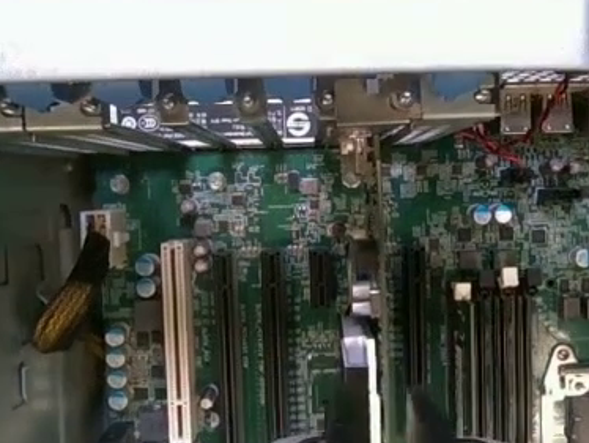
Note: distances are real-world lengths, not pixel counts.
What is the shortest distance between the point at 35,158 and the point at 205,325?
98mm

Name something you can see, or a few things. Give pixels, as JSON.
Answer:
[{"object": "gpu", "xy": [366, 347]}]

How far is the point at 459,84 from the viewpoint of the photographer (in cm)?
14.9

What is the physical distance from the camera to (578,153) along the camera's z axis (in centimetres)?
26.5

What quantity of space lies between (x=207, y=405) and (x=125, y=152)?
112 millimetres

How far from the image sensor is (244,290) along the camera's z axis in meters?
0.274

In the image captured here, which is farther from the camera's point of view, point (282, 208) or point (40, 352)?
point (282, 208)

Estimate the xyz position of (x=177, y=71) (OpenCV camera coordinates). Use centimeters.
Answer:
(-2.2, -2.9, 11.9)

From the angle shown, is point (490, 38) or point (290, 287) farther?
point (290, 287)

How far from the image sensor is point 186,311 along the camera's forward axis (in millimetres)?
265

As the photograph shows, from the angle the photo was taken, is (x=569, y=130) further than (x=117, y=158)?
No

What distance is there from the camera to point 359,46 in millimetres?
118

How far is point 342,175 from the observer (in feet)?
0.886

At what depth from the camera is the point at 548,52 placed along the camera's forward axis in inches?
4.62

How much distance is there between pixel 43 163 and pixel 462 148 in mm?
171

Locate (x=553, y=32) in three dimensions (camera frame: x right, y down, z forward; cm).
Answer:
(5.1, -3.7, 11.7)

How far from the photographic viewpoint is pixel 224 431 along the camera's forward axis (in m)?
0.275
